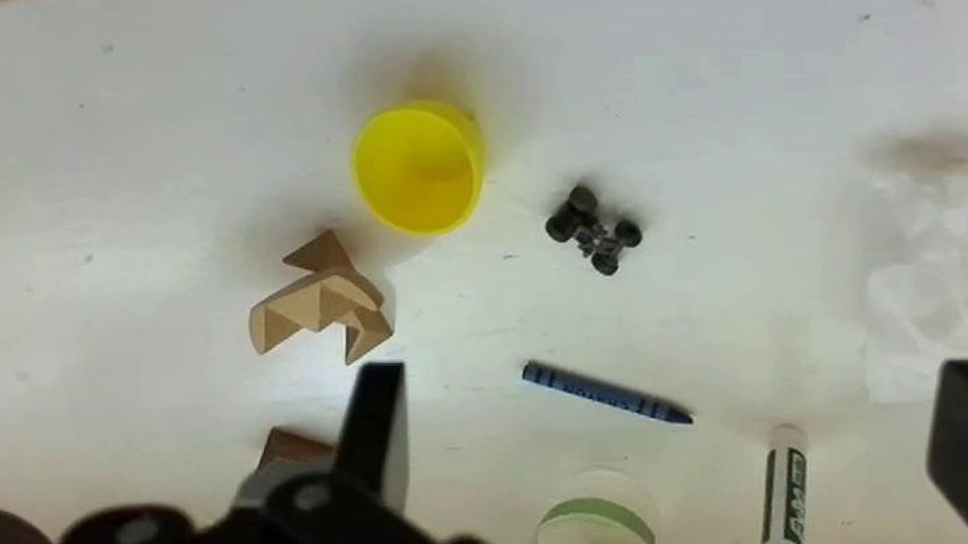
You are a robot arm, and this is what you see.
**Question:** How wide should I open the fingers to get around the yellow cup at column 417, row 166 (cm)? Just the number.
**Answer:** 5.9

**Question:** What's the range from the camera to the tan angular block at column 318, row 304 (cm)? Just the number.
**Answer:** 46.5

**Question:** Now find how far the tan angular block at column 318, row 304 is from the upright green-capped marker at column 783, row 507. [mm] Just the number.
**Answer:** 228

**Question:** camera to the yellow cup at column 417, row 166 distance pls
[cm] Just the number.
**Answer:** 43.7

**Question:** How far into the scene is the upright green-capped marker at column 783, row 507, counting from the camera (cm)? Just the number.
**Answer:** 42.4

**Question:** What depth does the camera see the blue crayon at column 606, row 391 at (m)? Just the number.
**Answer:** 0.494

